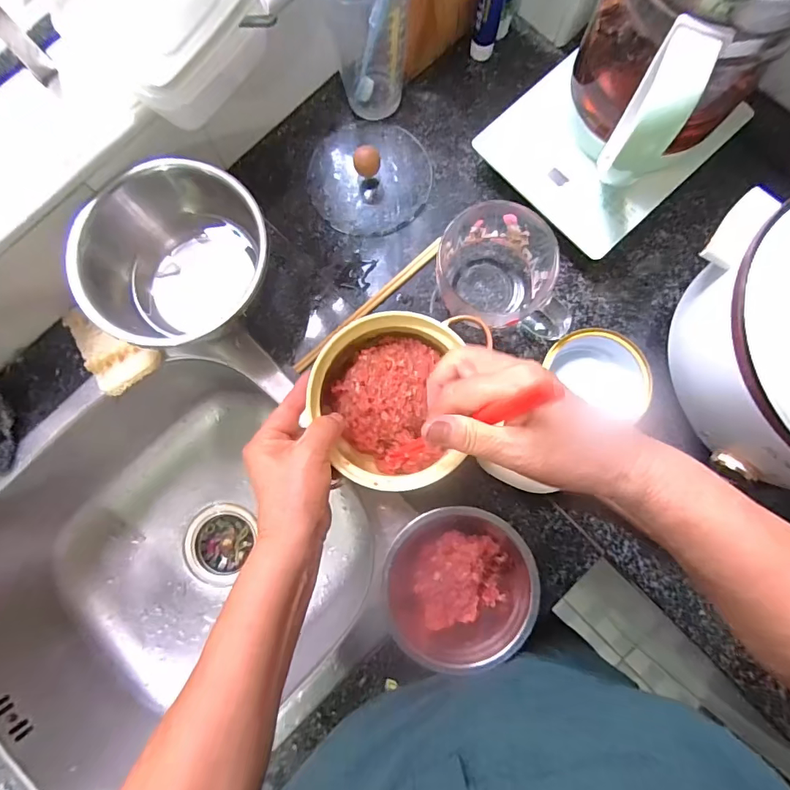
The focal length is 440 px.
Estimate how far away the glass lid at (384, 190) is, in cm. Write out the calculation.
Opposite edges: (308, 179), (433, 179)
Actual span ~ 13.4 cm
Span in the image = 433 - 308 = 125 px
Depth = focal length * actual span / span in the image = 440 * 13.4 / 125 = 47.2 cm
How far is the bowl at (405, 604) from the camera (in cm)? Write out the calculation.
Opposite edges: (461, 506), (461, 674)
Actual span ~ 15.1 cm
Span in the image = 674 - 506 = 168 px
Depth = focal length * actual span / span in the image = 440 * 15.1 / 168 = 39.5 cm
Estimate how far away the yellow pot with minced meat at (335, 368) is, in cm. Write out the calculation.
Opposite edges: (321, 349), (492, 347)
Actual span ~ 15.3 cm
Span in the image = sqrt((492 - 321)**2 + (349 - 347)**2) = 171 px
Depth = focal length * actual span / span in the image = 440 * 15.3 / 171 = 39.4 cm
